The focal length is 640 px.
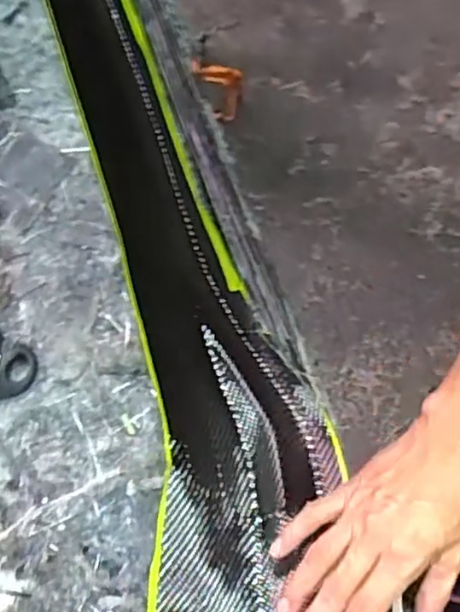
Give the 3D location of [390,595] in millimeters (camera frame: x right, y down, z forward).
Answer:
(97, 175, 381)

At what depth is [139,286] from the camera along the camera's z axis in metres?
0.570

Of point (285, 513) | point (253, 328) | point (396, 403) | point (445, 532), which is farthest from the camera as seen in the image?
point (396, 403)

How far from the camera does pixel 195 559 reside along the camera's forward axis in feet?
1.603

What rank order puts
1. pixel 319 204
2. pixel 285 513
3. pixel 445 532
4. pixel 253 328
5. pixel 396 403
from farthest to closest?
pixel 319 204, pixel 396 403, pixel 253 328, pixel 285 513, pixel 445 532

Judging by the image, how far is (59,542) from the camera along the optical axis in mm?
598

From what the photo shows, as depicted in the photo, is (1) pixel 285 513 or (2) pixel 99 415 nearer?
(1) pixel 285 513

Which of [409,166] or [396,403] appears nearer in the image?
[396,403]

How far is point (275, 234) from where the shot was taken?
1596 millimetres

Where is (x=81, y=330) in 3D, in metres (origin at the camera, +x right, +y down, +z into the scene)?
(-0.157, 0.027, 0.669)

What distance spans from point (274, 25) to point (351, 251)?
74.5 cm

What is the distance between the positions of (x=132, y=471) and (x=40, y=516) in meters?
0.100

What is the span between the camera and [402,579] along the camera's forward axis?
1.244 ft

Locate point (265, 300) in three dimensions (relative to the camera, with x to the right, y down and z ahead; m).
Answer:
(0.033, -0.004, 0.598)

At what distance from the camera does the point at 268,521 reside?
0.499m

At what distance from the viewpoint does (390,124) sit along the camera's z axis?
1.758 metres

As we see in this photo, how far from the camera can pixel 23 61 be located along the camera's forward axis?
0.804 metres

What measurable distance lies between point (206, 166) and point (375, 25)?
1.464 meters

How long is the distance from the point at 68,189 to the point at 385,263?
1.013 metres

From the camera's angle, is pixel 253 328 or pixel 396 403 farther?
pixel 396 403

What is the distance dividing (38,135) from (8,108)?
0.058 m

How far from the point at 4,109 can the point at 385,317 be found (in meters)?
1.008

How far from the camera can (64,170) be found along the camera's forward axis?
0.742m
